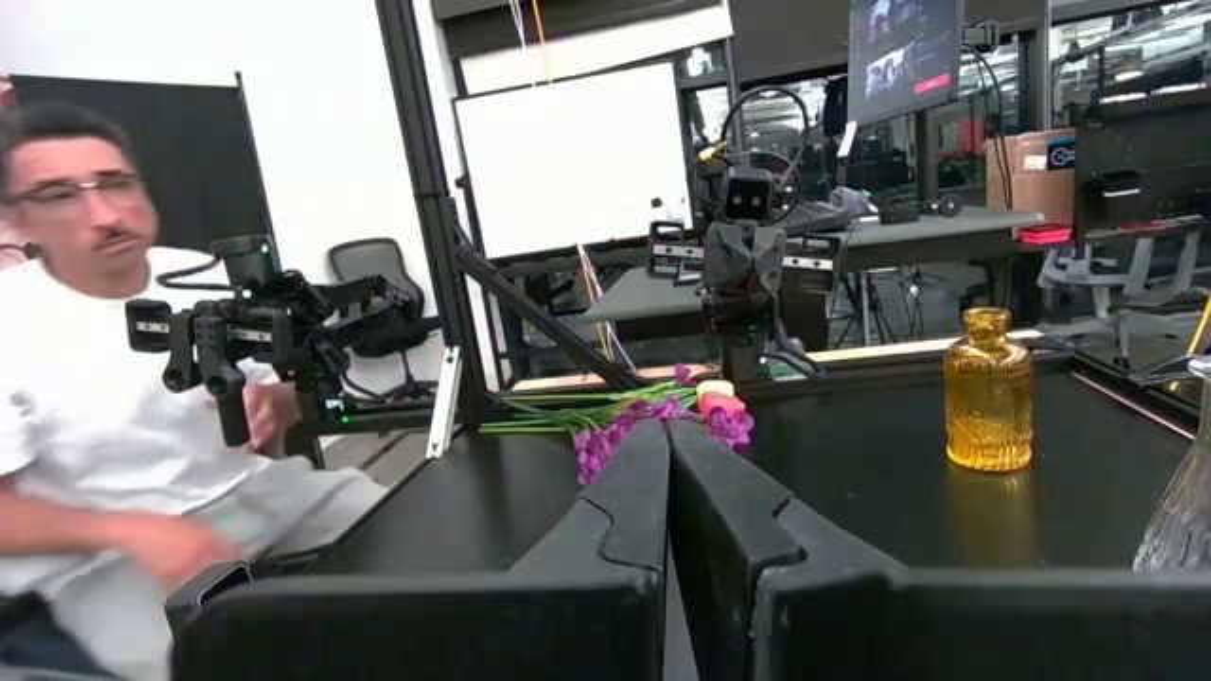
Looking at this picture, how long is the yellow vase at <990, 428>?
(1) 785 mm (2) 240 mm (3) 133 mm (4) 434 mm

(3) 133 mm

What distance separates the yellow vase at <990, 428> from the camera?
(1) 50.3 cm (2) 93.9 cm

(1) 50.3 cm

